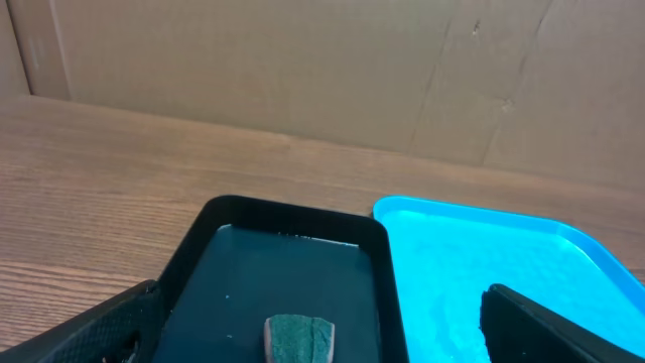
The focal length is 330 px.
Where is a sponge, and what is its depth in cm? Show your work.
Location: (298, 336)
Edges: (264, 338), (334, 338)
Size in the image = 334 - 264 = 70 px
Physical size ≈ 5.1 cm
Distance = focal length * physical size / size in the image = 330 * 5.1 / 70 = 24.0 cm
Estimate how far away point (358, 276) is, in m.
0.327
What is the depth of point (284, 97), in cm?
59.2
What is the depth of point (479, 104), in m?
0.583
